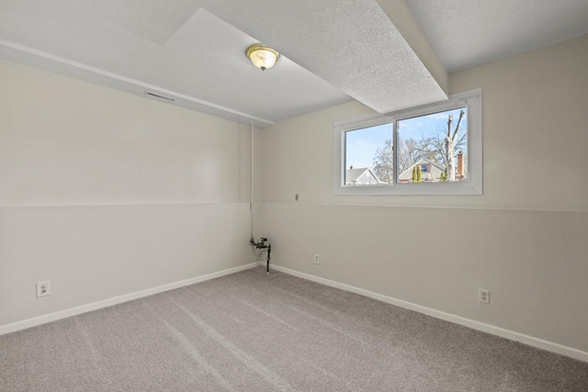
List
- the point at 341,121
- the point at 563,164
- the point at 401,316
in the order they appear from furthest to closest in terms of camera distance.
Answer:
the point at 341,121
the point at 401,316
the point at 563,164

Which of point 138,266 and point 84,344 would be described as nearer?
point 84,344

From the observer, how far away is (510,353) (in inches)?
78.6

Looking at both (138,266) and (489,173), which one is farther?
(138,266)

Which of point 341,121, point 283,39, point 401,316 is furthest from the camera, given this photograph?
point 341,121

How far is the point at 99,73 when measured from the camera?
2562 mm

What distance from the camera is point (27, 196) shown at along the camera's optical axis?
244cm

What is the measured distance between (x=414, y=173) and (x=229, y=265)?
9.87 ft

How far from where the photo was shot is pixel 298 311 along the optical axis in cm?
272

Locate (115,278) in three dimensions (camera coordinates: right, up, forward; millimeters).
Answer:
(-2026, -938, 2898)

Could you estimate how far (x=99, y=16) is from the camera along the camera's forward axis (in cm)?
177

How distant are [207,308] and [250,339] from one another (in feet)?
2.65

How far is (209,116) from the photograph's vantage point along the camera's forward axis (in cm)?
390

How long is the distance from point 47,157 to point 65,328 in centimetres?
165

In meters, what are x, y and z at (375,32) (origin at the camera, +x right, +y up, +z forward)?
(0.49, 0.99, 1.55)

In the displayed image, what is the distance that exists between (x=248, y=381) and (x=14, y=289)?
234cm

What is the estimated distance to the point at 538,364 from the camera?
1881 mm

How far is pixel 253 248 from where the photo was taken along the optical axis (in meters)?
4.47

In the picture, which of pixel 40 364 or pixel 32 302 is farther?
pixel 32 302

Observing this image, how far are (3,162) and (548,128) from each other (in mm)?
4757

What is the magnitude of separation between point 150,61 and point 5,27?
95 centimetres

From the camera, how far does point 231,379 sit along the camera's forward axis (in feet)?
5.59

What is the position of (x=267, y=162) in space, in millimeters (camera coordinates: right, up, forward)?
(-465, 604, 4539)
